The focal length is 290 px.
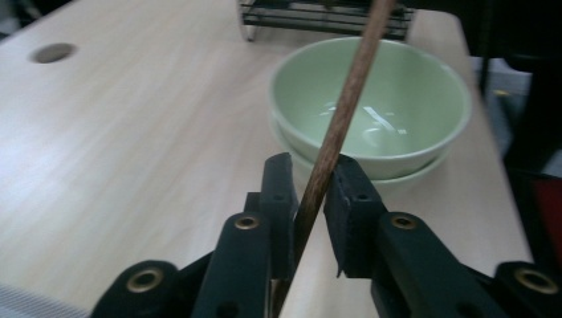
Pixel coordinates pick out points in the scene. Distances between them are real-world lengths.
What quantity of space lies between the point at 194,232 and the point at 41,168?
0.15m

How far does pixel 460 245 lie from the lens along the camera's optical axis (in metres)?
0.20

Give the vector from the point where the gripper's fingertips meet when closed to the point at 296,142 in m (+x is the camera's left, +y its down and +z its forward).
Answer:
(0.001, -0.017, 0.049)

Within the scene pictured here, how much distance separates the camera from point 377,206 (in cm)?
7.6

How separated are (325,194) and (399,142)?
6.21 inches

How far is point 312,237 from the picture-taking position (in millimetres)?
208

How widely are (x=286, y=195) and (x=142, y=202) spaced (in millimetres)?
185

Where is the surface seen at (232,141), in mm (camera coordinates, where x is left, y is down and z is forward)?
(46, -16, 269)

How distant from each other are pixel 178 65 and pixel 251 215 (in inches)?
12.78

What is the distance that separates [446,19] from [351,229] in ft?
1.61

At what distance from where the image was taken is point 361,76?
108 millimetres

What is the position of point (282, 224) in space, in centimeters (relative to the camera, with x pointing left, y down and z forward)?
(0.0, 1.7, 7.6)

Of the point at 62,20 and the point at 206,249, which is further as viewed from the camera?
the point at 62,20

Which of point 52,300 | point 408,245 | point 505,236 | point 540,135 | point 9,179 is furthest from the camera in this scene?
point 540,135

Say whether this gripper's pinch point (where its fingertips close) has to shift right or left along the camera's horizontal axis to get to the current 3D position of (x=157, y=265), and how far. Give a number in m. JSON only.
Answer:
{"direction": "left", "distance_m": 0.036}

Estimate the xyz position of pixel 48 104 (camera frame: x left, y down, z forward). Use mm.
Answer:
(246, -58, 300)

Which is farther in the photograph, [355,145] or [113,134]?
[113,134]

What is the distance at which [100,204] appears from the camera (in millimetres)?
224

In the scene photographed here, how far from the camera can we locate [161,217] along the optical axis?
217mm

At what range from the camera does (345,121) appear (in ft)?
0.33

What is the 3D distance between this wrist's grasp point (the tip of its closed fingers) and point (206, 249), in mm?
122

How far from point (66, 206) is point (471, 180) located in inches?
13.00

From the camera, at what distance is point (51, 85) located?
0.32m

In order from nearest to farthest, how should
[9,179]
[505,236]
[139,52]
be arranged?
[505,236] → [9,179] → [139,52]

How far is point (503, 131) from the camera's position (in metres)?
1.20

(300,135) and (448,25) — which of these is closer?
(300,135)

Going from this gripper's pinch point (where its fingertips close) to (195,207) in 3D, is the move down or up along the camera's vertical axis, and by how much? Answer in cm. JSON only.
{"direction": "down", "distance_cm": 3.0}
